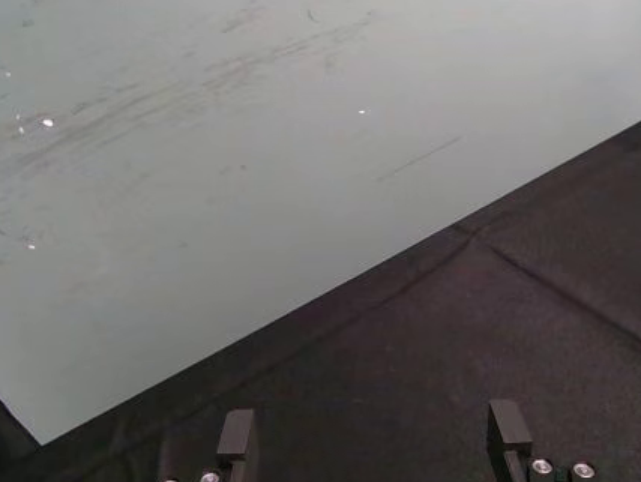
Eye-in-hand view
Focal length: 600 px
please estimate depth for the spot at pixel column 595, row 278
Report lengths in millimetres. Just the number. 379
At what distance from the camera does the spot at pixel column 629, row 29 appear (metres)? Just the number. 0.759
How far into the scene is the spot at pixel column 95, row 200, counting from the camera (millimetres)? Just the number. 649
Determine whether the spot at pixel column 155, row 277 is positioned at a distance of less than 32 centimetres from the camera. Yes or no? no
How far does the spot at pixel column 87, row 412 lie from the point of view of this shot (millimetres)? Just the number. 729
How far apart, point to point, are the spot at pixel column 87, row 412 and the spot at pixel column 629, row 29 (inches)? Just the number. 33.2
